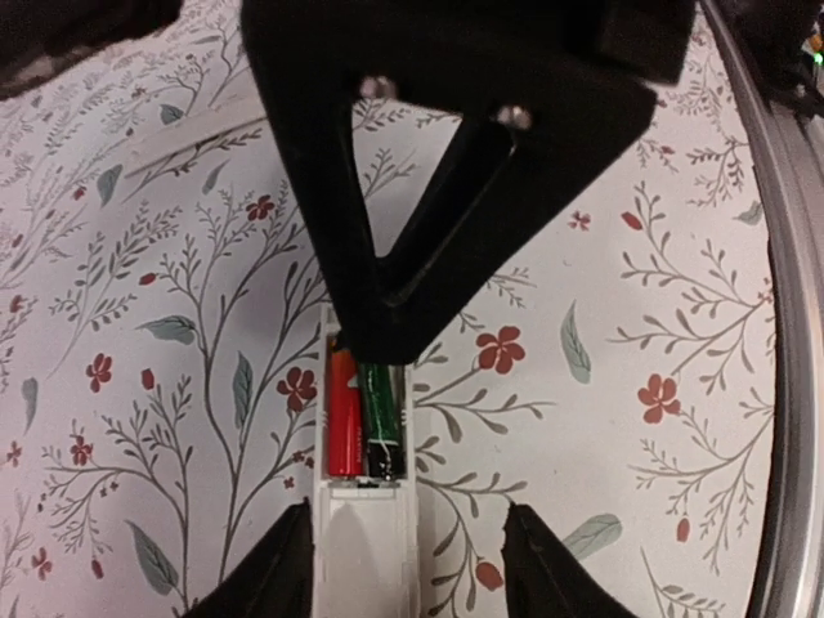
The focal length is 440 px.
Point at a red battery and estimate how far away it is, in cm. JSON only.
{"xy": [344, 395], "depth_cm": 12.5}
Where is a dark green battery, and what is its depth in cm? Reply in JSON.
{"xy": [381, 415], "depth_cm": 12.1}
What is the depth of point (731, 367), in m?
0.14
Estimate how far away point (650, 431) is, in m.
0.14
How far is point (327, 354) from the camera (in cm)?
13.8
